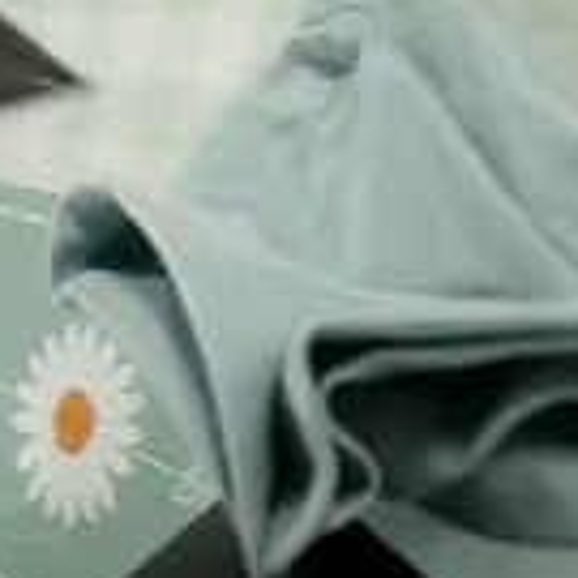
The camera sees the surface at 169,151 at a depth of 0.527 meters.
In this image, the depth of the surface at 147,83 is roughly 0.556 meters.
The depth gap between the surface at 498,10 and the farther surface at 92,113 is 0.143 meters.
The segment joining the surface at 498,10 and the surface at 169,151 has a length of 0.188 meters.
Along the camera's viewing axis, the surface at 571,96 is 0.406 meters out.
